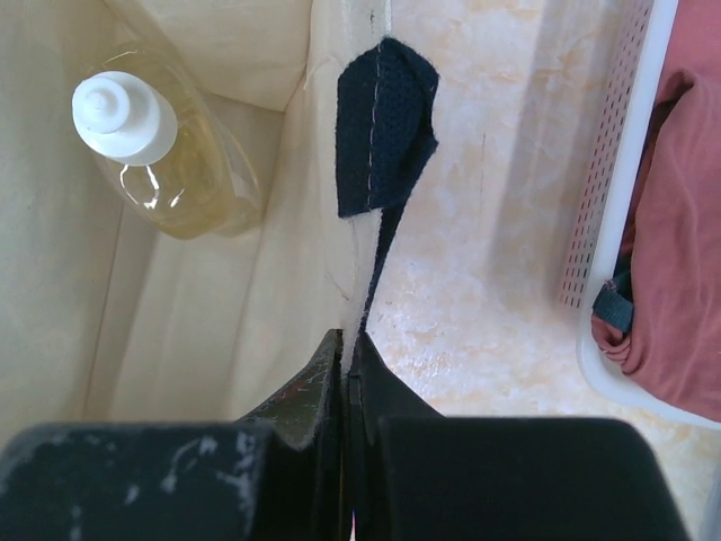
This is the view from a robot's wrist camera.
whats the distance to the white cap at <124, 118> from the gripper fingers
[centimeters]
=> 10.4 centimeters
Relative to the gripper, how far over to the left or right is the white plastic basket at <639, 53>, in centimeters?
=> 16.9 centimeters right
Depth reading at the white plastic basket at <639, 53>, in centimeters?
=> 25.8 centimeters
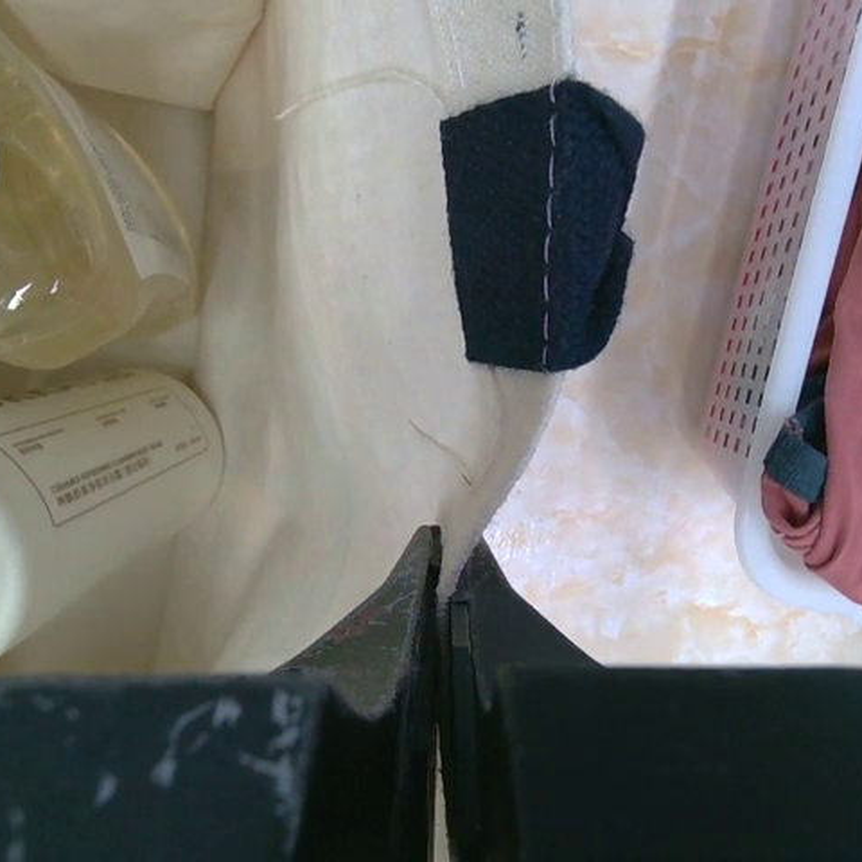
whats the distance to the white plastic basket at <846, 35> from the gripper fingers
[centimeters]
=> 23.3 centimeters
